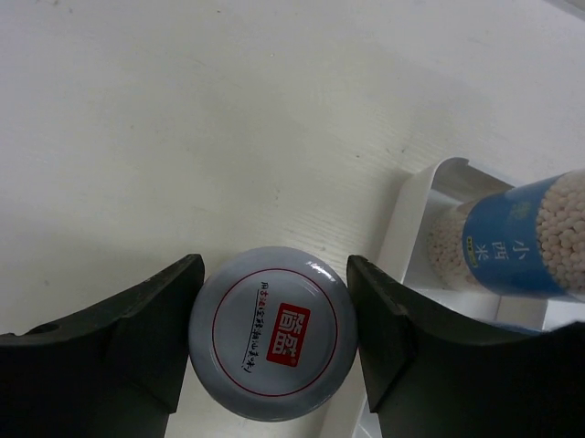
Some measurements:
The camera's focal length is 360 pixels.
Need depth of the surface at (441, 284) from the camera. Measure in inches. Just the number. 9.2
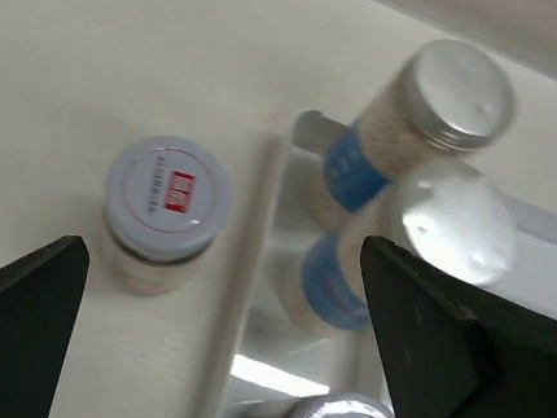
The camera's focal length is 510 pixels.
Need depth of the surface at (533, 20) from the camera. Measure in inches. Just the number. 19.8
